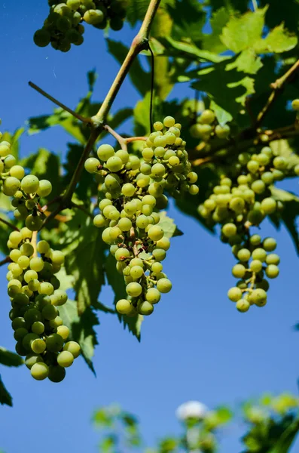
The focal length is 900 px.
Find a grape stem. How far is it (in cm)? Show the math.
Pixel: (59, 103)
Edge pixels: (28, 82), (91, 123)
Size in the image = √((91 − 28)² + (123 − 82)²) = 75 px
Actual size ≈ 6.3 cm
Distance from the camera = focal length × actual size / size in the image = 900 × 6.3 / 75 = 75.6 cm
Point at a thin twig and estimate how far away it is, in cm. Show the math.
Pixel: (151, 87)
Edge pixels: (149, 44), (151, 131)
Size in the image = √((151 − 149)² + (131 − 44)²) = 87 px
Actual size ≈ 7.5 cm
Distance from the camera = focal length × actual size / size in the image = 900 × 7.5 / 87 = 77.6 cm
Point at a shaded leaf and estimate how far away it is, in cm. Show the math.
Pixel: (121, 294)
Edge pixels: (107, 257), (138, 340)
Size in the image = √((138 − 107)² + (340 − 257)²) = 89 px
Actual size ≈ 8.3 cm
Distance from the camera = focal length × actual size / size in the image = 900 × 8.3 / 89 = 83.9 cm
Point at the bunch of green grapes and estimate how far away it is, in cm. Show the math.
Pixel: (141, 210)
Edge pixels: (132, 314), (156, 122)
Size in the image = √((156 − 132)² + (314 − 122)²) = 193 px
Actual size ≈ 14.8 cm
Distance from the camera = focal length × actual size / size in the image = 900 × 14.8 / 193 = 69.0 cm
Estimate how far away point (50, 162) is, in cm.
98.9
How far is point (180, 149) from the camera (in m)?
0.700
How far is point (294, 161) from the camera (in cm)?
96.1
